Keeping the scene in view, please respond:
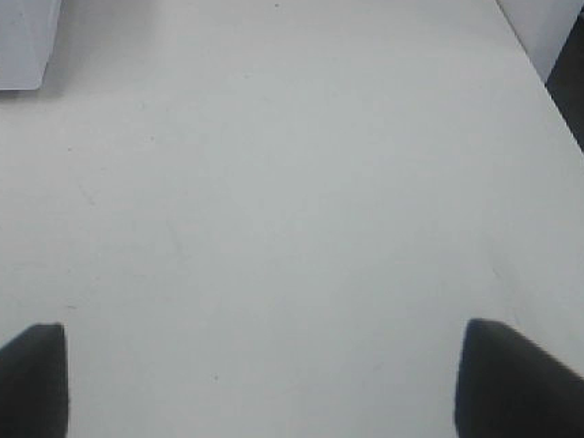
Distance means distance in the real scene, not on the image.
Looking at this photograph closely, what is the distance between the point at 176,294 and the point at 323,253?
98 millimetres

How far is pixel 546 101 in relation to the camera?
0.556 metres

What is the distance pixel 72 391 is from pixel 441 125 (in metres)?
0.327

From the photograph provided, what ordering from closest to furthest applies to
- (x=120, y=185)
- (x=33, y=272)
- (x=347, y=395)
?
(x=347, y=395) < (x=33, y=272) < (x=120, y=185)

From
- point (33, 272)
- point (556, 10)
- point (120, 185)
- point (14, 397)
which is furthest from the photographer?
point (556, 10)

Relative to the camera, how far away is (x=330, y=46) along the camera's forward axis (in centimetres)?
57.9

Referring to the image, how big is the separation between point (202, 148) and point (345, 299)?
157 millimetres

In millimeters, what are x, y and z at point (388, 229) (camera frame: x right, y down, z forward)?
(64, 7, 458)

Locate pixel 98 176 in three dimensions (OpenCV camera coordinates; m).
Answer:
(-0.134, -0.030, 0.465)

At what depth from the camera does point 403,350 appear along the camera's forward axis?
40.1cm

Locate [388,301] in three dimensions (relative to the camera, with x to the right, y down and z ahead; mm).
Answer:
(59, 50, 421)

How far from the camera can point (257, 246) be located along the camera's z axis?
1.439ft

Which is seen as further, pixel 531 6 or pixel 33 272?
pixel 531 6

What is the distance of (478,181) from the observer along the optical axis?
0.493m

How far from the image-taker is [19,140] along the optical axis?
1.575 feet

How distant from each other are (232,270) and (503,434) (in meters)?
0.327

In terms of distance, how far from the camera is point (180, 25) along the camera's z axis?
581 millimetres

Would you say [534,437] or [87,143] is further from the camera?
[87,143]

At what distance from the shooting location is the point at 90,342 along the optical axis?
38.7cm

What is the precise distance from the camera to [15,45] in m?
0.459

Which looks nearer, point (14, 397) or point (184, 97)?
point (14, 397)

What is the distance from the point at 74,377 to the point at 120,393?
0.028 metres

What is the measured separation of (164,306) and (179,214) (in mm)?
71
